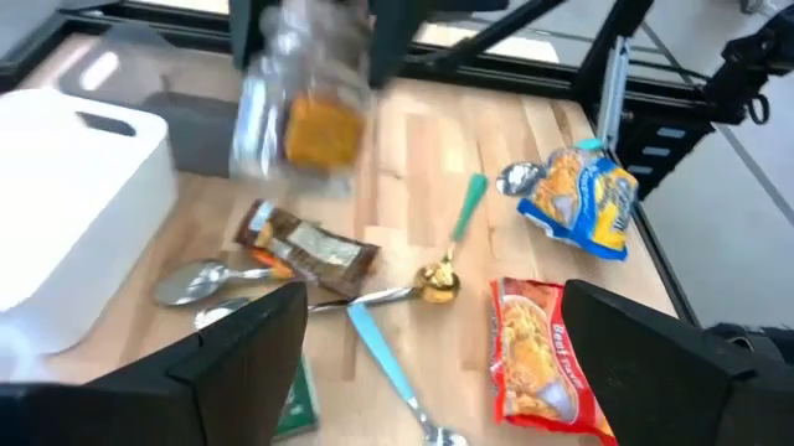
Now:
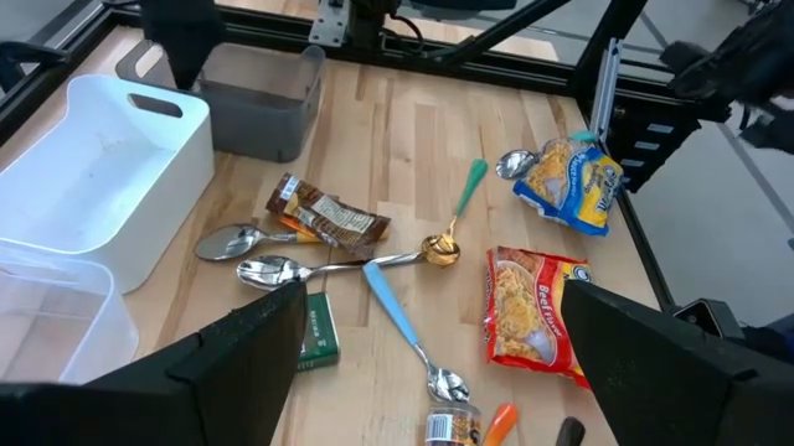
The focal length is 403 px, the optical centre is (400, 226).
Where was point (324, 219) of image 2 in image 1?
[302, 252]
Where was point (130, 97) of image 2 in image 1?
[76, 115]
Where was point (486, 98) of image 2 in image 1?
[484, 105]
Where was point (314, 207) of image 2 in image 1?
[291, 237]
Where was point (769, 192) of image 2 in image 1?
[771, 191]
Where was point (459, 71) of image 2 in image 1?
[453, 75]
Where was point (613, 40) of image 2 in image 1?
[620, 39]
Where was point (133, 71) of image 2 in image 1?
[80, 84]
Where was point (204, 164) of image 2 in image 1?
[162, 190]
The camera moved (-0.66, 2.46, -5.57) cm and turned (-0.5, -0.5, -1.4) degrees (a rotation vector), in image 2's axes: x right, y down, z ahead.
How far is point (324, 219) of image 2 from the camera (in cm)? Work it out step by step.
Match in image 1: (302, 252)
Lens distortion: small
Without the rotation = (302, 252) rotated by (0.5, 0.5, 1.4) degrees = (305, 246)
Parallax in y = 246 - 219 = 27 px
Pixels from centre = 246 - 226 = 20 px
Depth = (focal length × move down - pixels from centre × move ahead) / parallax = (403 × 2.46 - 20 × (-5.57)) / 27 = (991.38 - (-111.4)) / 27 = 1102.78 / 27 = 40.8 cm
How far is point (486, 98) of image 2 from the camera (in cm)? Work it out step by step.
Match in image 1: (484, 105)
Lens distortion: small
Without the rotation = (484, 105) rotated by (0.5, 0.5, 1.4) degrees = (491, 103)
Parallax in x = 491 - 486 = 5 px, too small to triangulate
Estimated depth ≈ 63.2 cm
